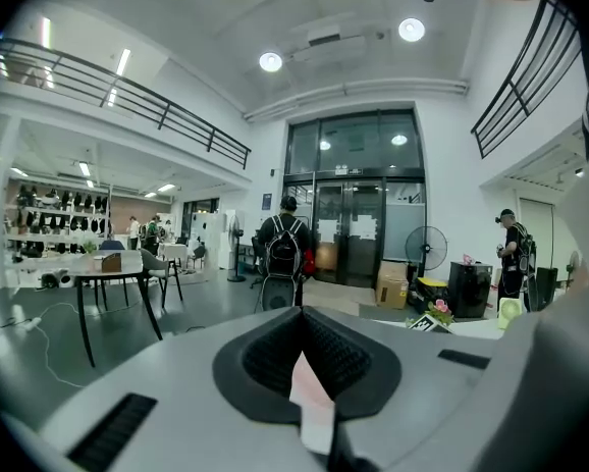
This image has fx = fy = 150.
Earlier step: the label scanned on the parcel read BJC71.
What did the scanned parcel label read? BJC71
Find the depth of the black backpack at column 283, row 248. 153cm
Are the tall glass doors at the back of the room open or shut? Shut
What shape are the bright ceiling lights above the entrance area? They are round.
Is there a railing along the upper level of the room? Yes, there is a dark railing along the upper level.
